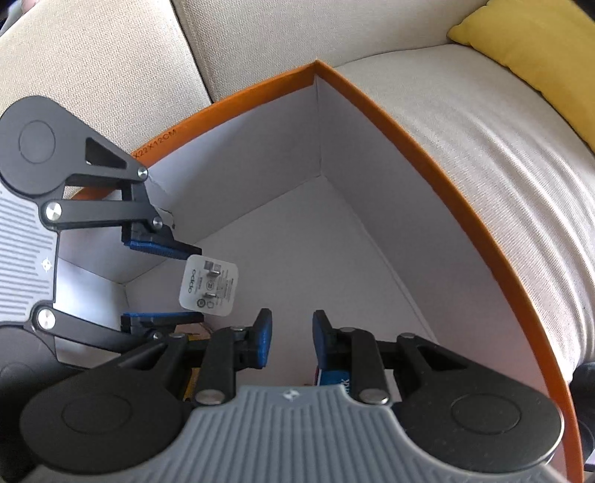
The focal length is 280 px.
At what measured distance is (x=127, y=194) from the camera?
120 mm

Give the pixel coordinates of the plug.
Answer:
(209, 287)

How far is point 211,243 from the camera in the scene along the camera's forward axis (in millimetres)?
218

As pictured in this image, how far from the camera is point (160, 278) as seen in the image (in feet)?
0.715

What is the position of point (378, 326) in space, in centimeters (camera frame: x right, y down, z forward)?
(5.7, 5.3, 18.2)

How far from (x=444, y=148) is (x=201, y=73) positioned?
0.300 meters

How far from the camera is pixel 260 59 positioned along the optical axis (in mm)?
301

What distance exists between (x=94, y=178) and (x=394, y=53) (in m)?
0.457

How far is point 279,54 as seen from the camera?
30.6cm

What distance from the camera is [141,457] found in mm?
33

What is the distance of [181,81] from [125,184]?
0.249 meters

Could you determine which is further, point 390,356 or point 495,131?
point 495,131

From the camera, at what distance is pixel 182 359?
0.075 meters

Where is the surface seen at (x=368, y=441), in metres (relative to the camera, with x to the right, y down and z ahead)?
(0.013, 0.035, 0.041)

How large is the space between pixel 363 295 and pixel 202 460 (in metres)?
0.167

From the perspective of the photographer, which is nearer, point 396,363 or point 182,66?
point 396,363

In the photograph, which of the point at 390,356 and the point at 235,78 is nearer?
the point at 390,356

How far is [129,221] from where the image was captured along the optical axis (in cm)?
11.4
